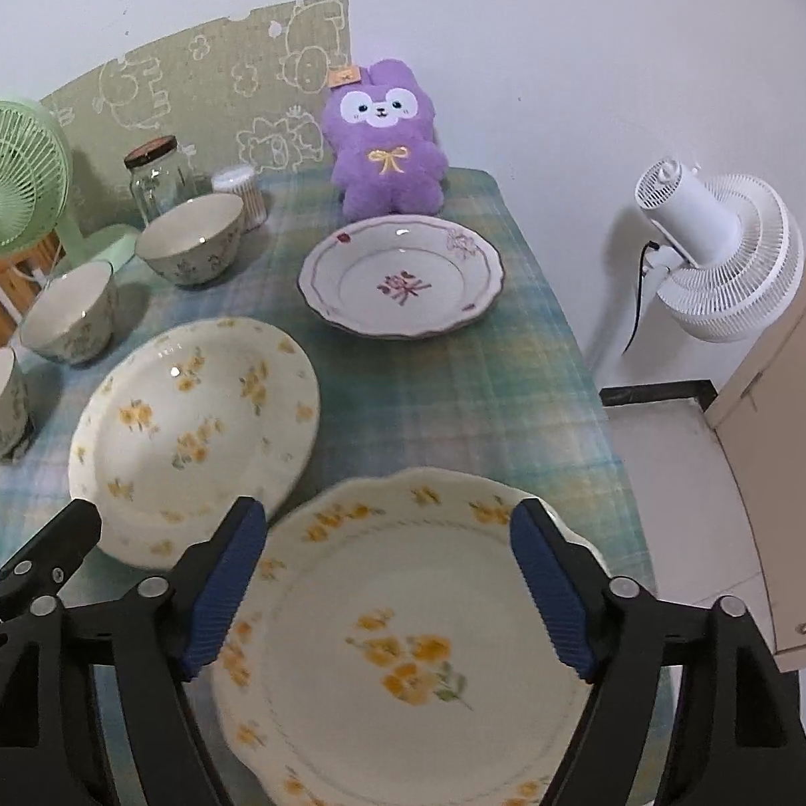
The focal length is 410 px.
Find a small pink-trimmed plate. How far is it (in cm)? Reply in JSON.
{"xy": [395, 276], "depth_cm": 37.1}
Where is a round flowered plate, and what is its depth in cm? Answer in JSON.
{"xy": [207, 417], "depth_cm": 29.0}
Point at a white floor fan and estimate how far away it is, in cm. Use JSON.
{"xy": [727, 270], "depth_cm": 40.0}
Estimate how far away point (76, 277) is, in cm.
34.5
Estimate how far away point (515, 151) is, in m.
0.511
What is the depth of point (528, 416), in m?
0.280
